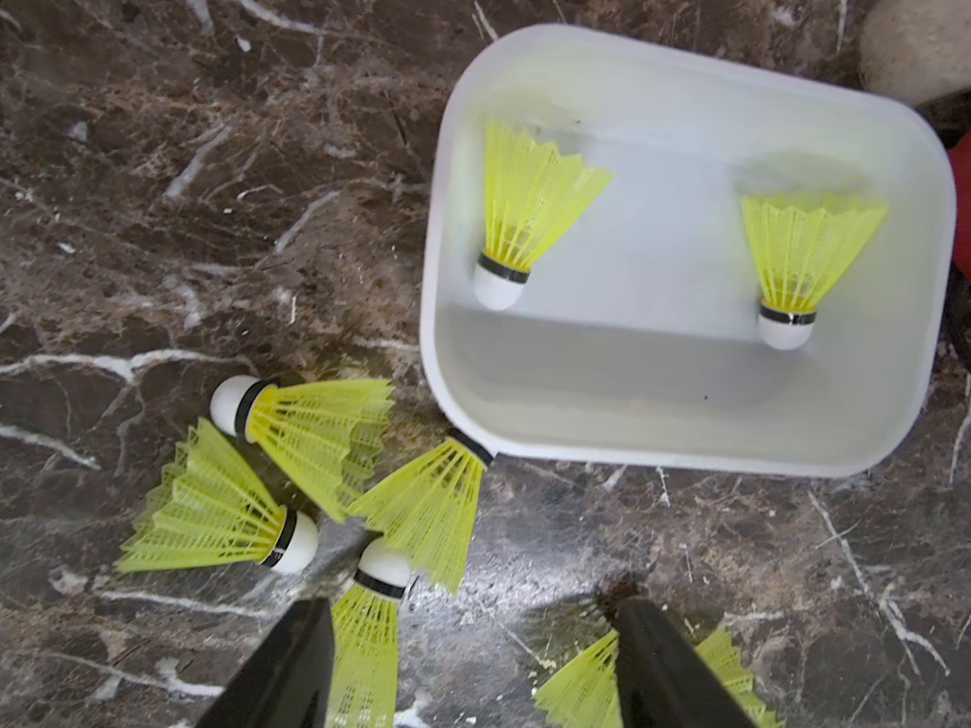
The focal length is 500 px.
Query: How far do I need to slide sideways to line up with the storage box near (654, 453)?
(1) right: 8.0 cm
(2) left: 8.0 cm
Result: 1
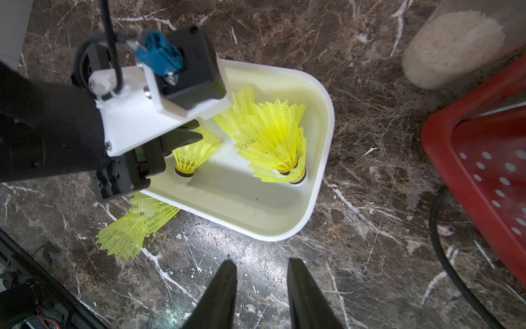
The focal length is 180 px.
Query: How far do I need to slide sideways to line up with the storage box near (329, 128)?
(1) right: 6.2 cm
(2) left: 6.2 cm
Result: 1
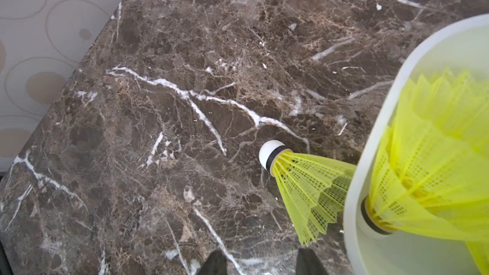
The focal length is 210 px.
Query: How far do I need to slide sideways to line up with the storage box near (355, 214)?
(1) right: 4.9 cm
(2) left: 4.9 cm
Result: 1
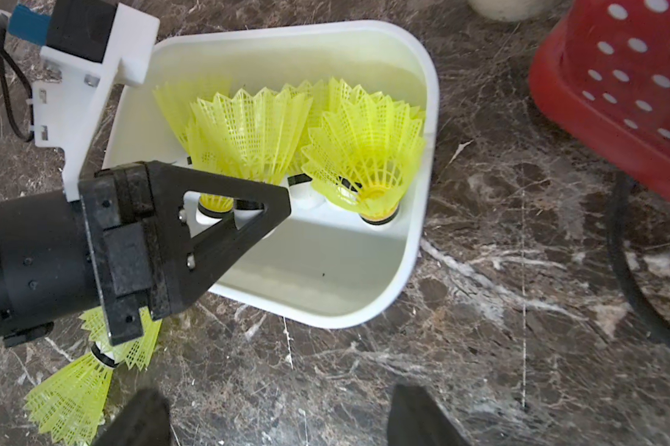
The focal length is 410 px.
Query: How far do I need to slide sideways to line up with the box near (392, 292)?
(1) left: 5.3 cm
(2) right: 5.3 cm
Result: 2
